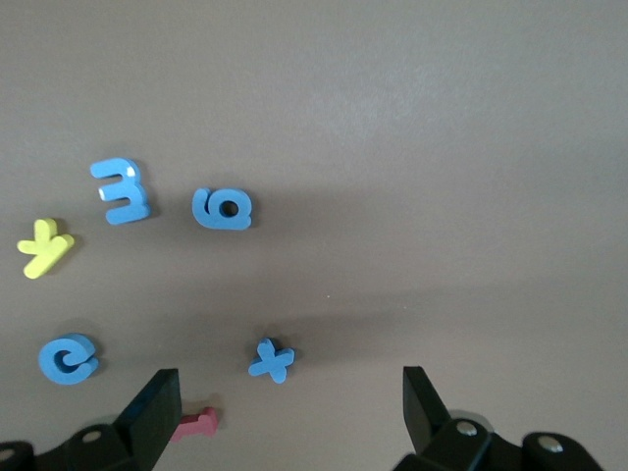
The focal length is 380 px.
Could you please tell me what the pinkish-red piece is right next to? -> It is right next to the black gripper finger on the left, which partly hides it.
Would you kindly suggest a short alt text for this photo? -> Colourful toy letters on a plain grey surface
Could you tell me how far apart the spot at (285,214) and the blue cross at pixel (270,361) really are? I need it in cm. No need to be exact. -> roughly 9 cm
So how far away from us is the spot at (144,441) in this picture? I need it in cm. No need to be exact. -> Its depth is about 12 cm.
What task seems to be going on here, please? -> Possibly picking up toy letters
